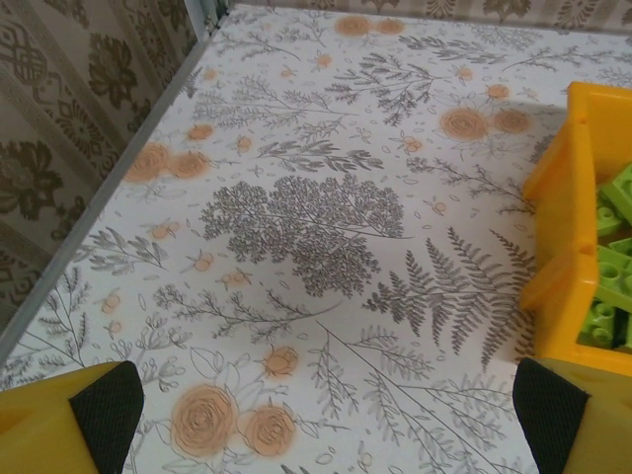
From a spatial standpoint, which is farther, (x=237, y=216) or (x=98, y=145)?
(x=98, y=145)

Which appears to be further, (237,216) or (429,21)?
(429,21)

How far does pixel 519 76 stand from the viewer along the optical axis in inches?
14.30

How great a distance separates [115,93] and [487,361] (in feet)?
1.35

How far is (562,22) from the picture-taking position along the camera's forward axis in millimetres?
398

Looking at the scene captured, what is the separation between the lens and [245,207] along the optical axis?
305 mm

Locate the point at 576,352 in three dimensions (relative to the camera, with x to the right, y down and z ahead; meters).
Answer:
(0.128, 0.057, 0.190)

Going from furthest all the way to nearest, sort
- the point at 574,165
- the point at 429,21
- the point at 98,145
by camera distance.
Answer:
the point at 429,21, the point at 98,145, the point at 574,165

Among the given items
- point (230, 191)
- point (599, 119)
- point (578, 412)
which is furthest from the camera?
point (230, 191)

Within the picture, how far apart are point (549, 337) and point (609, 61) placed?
1.051ft

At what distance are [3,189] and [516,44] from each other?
483 mm

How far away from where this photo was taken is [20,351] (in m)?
0.26

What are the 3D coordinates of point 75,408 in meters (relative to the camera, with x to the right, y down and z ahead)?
(-0.045, 0.032, 0.071)

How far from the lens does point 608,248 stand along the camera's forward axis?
0.792ft

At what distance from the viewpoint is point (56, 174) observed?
0.34 metres

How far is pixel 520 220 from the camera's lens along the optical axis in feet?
0.93

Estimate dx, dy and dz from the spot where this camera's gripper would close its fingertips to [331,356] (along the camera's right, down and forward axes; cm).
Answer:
(0.6, 4.1, 14.9)

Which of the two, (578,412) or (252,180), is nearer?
(578,412)

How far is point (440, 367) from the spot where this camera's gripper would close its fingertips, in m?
0.17

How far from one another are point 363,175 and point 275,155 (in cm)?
7.9

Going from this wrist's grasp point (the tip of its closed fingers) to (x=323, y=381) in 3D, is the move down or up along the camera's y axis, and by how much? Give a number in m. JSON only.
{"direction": "down", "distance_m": 0.054}

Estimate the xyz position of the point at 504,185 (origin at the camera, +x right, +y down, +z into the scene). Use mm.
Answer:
(145, -41, 300)

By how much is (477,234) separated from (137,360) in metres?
0.25

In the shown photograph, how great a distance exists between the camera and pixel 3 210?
0.30 metres

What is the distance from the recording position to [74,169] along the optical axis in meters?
0.36

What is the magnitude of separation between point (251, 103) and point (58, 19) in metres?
0.17

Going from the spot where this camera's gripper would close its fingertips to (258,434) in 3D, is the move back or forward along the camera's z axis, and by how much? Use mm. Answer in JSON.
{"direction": "forward", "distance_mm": 128}
